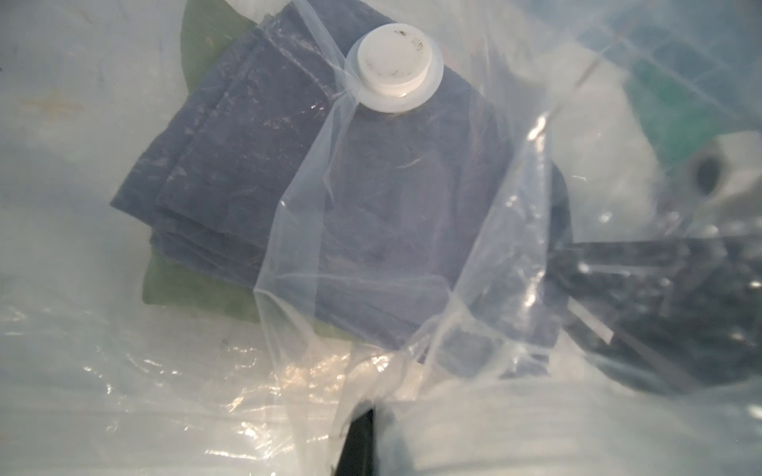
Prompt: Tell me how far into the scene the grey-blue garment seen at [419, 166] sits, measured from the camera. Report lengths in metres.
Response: Approx. 0.147 meters.

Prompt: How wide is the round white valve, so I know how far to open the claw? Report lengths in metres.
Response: Approx. 0.055 meters.

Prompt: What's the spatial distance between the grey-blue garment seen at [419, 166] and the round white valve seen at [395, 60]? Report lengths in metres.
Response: Approx. 0.060 meters.

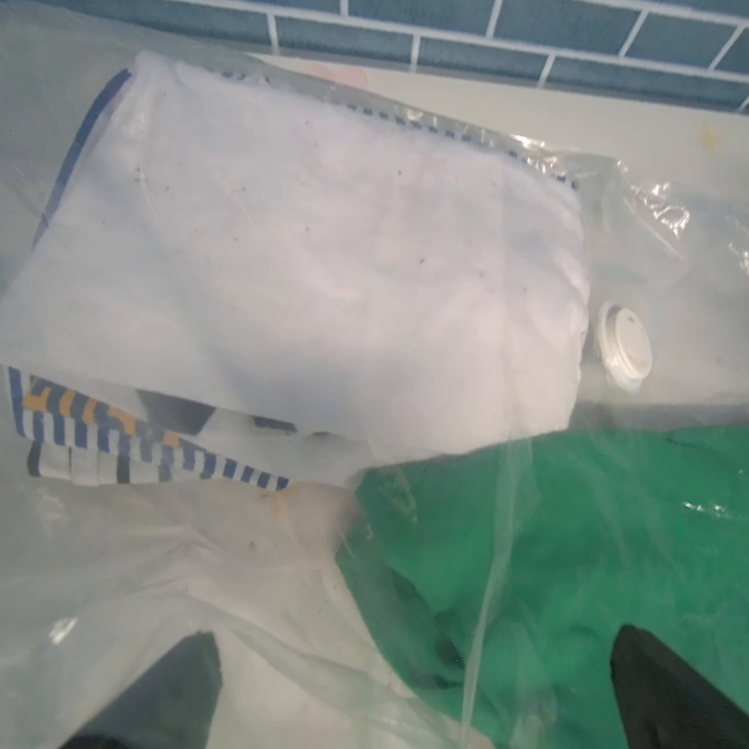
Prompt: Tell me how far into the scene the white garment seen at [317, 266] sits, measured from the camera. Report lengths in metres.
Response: Approx. 0.189 meters.

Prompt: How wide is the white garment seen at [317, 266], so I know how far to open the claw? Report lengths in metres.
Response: Approx. 0.150 meters.

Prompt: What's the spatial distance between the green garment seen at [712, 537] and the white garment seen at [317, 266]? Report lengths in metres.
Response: Approx. 0.244 meters.

